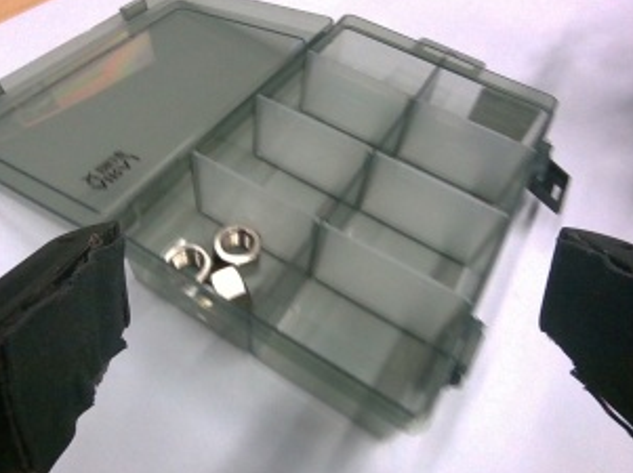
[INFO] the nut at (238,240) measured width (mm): 20
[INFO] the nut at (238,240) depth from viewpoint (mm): 212
